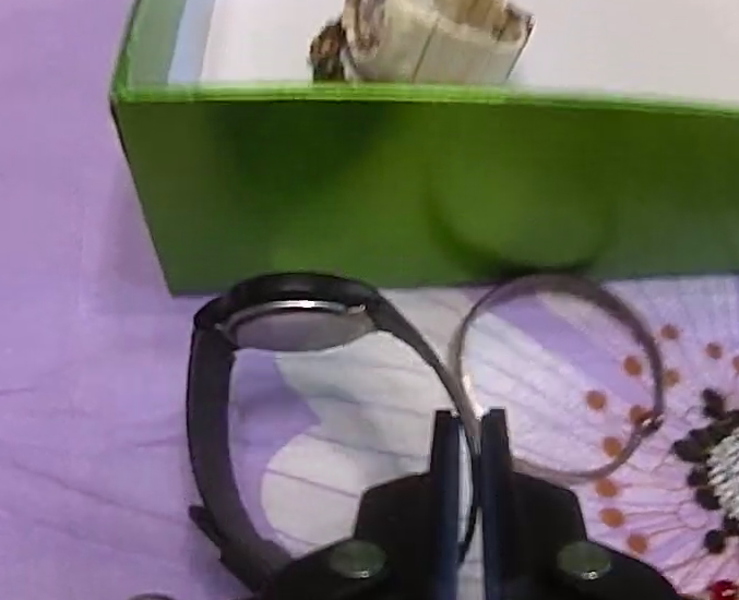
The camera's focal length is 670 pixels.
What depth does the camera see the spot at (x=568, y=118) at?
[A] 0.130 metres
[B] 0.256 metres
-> A
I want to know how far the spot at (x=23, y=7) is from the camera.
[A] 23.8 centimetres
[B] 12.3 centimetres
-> A
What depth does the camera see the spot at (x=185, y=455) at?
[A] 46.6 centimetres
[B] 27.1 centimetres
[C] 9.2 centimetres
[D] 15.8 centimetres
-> D
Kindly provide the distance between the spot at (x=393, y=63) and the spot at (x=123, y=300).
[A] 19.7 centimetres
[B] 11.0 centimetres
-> B
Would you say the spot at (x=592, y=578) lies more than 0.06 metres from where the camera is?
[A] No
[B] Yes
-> B
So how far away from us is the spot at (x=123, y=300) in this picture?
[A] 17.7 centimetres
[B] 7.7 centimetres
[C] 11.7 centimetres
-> A
